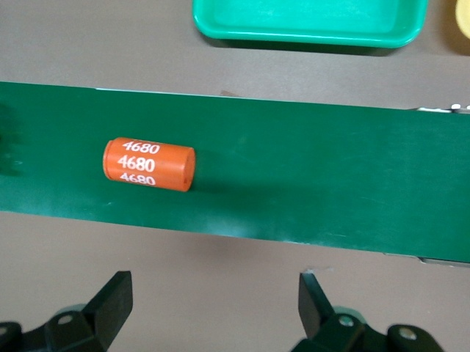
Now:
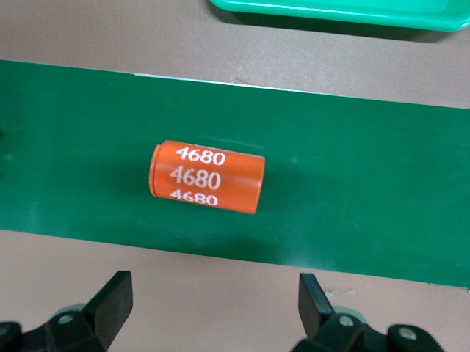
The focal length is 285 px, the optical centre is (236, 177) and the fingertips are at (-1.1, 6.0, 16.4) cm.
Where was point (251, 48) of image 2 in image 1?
[236, 66]
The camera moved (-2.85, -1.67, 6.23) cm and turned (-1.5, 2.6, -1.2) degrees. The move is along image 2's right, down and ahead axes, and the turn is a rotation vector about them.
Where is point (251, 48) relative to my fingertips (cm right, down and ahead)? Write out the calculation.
In image 1: (236, 66)
Lens distortion: small
Without the rotation = (236, 66) rotated by (1.5, -2.6, 1.2) degrees = (225, 57)
Parallax in x = 225 - 251 = -26 px
Pixels from centre = 225 - 236 = -11 px
Depth = (focal length × move right - pixels from centre × move ahead) / parallax = (285 × (-2.85) - (-11) × 6.23) / (-26) = (-812.25 - (-68.53)) / (-26) = -743.72 / (-26) = 28.6 cm
Right of the camera ≈ 1.5 cm
Down from the camera ≈ -13.1 cm
Offset = (right, down, depth) - fingertips = (1.5, -13.1, 28.6) - (-1.1, 6.0, 16.4) = (2.6, -19.1, 12.2) cm
Is that point where the fingertips would close? no
